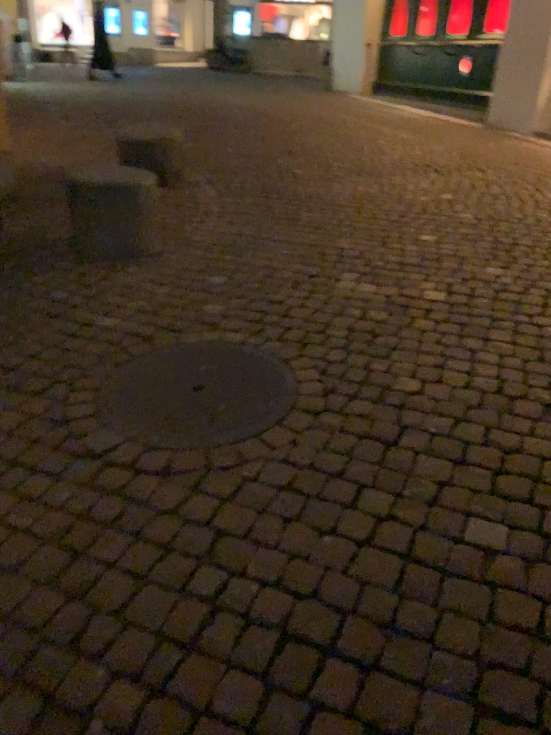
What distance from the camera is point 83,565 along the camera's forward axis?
155 centimetres

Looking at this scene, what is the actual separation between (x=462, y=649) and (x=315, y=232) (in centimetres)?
294

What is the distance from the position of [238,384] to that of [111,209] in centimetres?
164

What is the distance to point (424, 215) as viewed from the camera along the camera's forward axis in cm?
422

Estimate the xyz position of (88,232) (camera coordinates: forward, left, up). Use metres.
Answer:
(3.52, 1.06, 0.73)

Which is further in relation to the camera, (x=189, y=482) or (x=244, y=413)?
(x=244, y=413)

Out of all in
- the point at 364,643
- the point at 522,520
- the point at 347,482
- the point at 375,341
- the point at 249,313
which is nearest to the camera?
the point at 364,643

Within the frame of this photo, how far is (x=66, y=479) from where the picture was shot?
6.05ft

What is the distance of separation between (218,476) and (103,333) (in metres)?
1.11

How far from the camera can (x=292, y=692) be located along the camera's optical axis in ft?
4.11

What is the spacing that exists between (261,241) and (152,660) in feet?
9.18

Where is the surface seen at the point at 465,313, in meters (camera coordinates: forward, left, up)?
(2.86, -0.88, 0.22)

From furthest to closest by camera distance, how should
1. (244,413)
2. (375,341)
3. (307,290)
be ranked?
(307,290), (375,341), (244,413)

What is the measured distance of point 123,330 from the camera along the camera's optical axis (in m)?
2.70

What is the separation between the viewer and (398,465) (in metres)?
1.88

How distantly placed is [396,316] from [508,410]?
835 mm

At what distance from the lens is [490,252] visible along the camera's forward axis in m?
3.60

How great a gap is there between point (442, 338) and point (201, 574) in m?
1.54

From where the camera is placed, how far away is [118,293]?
10.0 feet

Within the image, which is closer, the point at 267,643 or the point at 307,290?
the point at 267,643

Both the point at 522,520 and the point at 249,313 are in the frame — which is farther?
the point at 249,313

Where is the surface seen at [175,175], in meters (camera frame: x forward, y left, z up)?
(4.95, 0.80, 1.48)

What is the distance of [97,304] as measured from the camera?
2.94 meters
